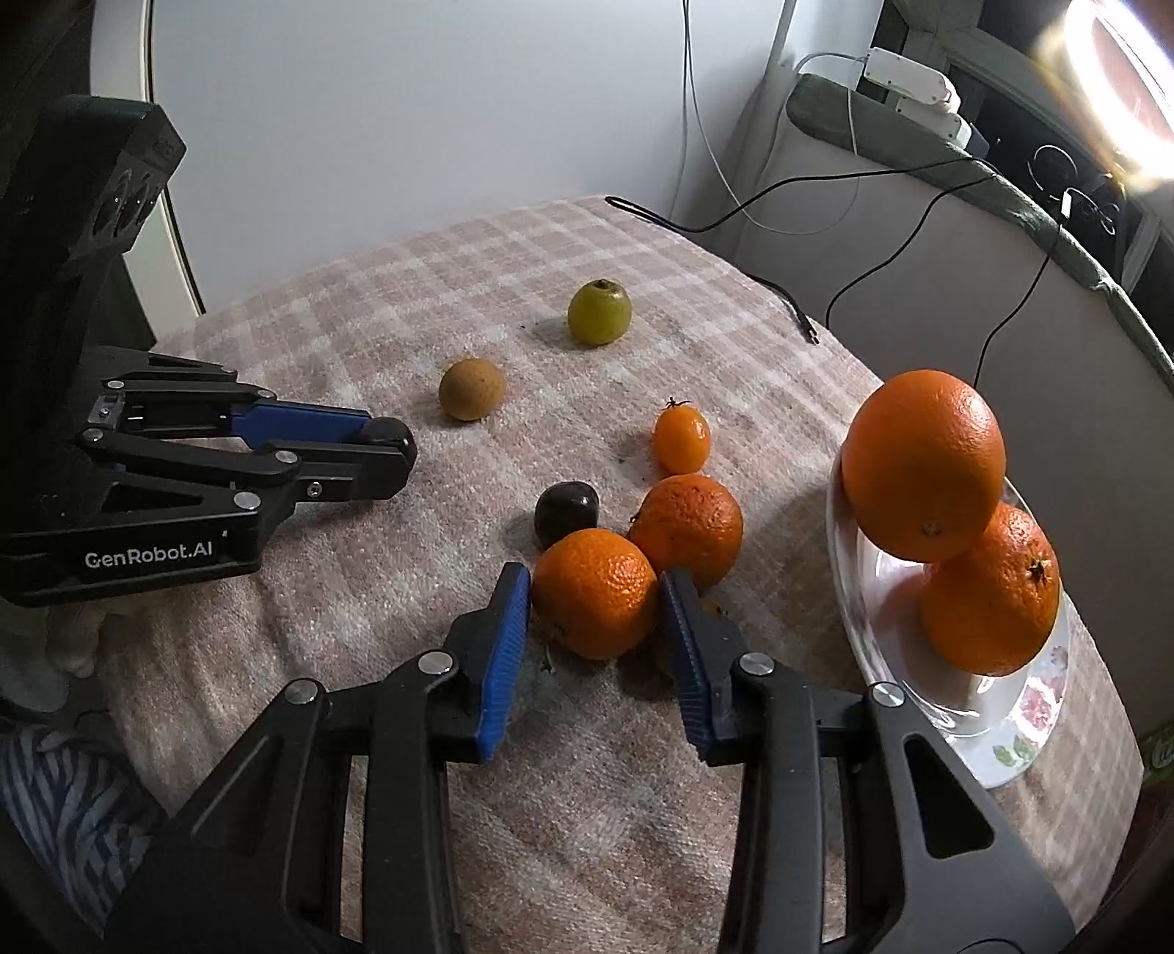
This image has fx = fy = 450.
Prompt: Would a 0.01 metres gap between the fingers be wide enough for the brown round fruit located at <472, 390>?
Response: No.

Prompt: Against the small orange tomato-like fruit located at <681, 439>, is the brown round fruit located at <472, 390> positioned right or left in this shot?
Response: Left.

